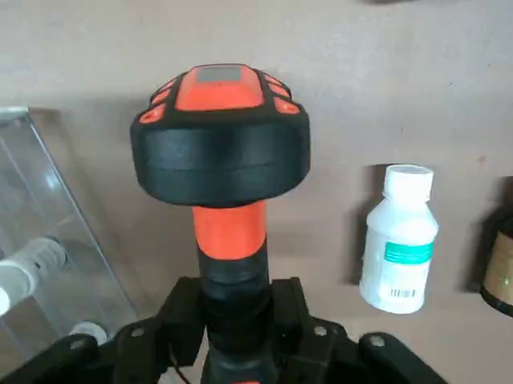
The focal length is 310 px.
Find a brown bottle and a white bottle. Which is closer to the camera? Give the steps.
Brown bottle: at (500, 271), depth ≈ 22.6 cm
White bottle: at (398, 240), depth ≈ 20.1 cm
Depths: 20.1 < 22.6
Closer: white bottle
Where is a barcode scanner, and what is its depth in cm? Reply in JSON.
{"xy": [220, 137], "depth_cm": 8.0}
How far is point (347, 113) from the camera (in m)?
0.21
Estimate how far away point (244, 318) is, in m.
0.12
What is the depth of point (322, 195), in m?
0.23
